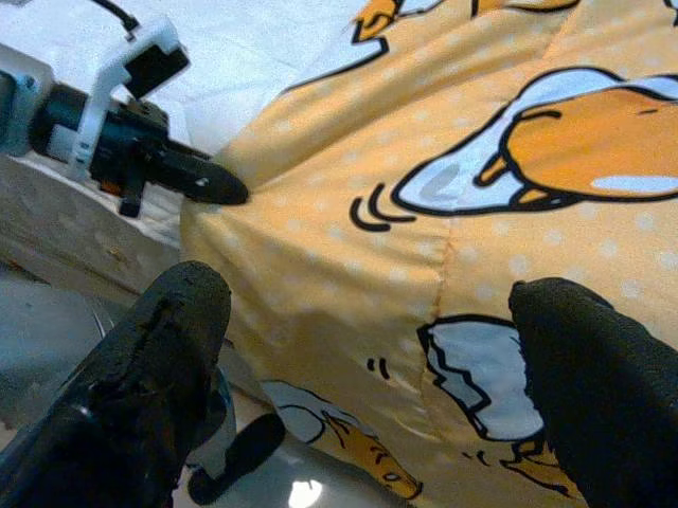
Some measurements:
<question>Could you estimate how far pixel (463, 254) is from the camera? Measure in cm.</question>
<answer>Approximately 26.3 cm.</answer>
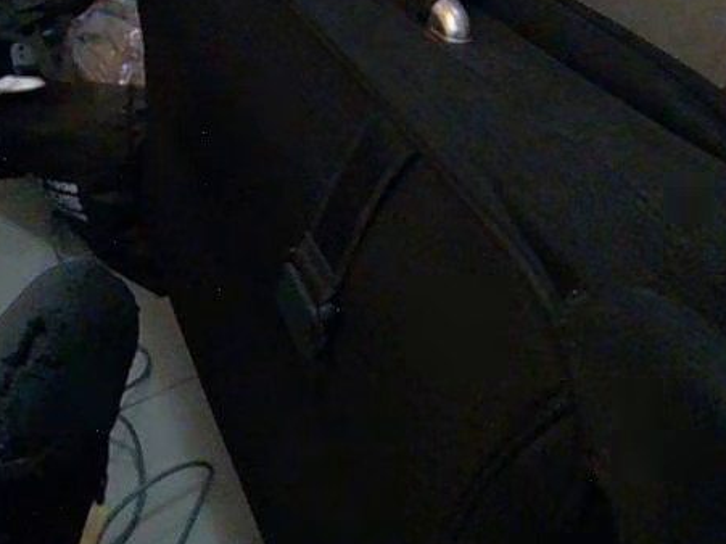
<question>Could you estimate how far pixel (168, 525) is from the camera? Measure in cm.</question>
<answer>Approximately 78.5 cm.</answer>
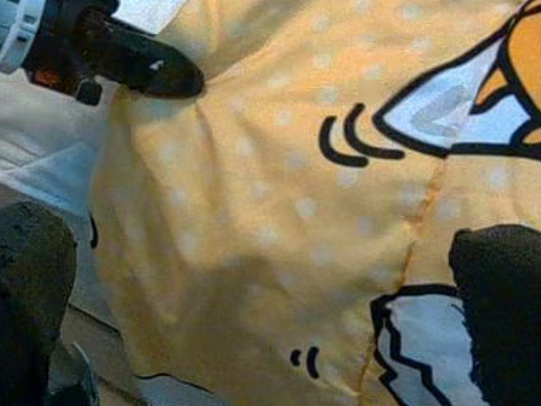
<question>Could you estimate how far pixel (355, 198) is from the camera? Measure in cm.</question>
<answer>Approximately 28.7 cm.</answer>
